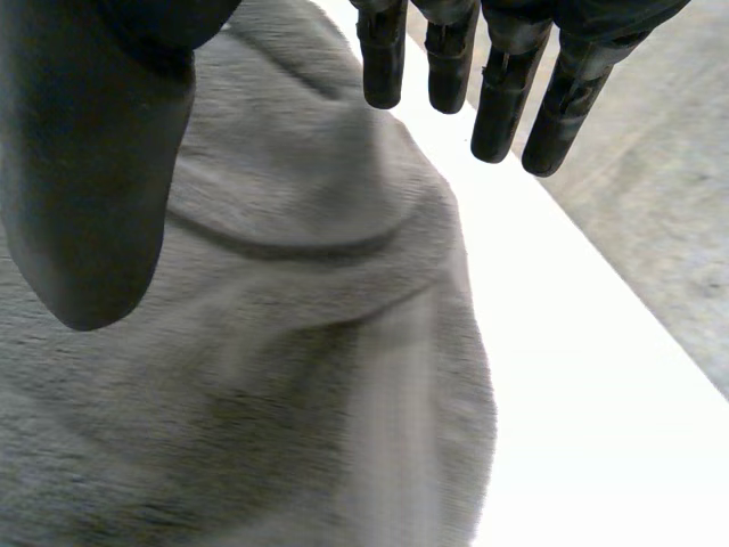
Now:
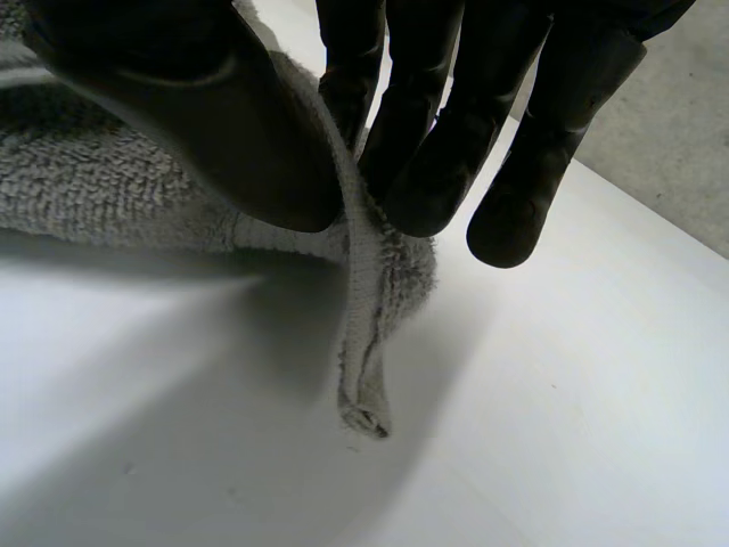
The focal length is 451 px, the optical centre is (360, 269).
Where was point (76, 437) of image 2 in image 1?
out of view
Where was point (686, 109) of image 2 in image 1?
out of view
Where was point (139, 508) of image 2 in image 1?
out of view
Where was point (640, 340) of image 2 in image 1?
out of view
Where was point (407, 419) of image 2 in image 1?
out of view
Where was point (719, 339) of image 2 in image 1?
out of view
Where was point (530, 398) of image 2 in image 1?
out of view
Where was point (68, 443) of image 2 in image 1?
out of view
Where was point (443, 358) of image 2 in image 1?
out of view
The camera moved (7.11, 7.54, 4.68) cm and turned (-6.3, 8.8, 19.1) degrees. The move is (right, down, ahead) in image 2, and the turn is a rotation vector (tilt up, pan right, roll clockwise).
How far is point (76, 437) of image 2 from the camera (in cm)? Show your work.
Same point in image 1: out of view, so can't triangulate
Depth ≈ 10.8 cm
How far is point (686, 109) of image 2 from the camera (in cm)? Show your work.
Same point in image 1: out of view, so can't triangulate
Depth ≈ 50.8 cm
